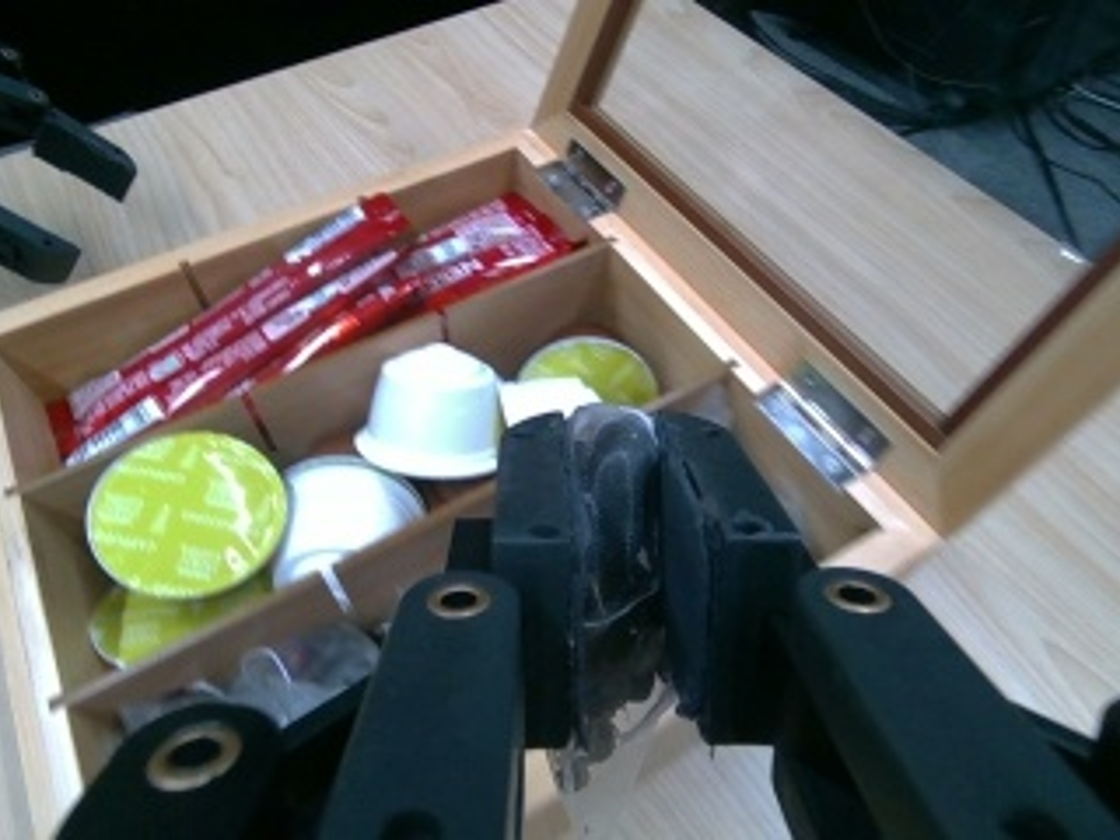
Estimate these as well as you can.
For the cup to get to the box seen at [740, 271], it must be dragged across the image to the right.
Vertical direction in the photo, the box seen at [740, 271] to the cup: down.
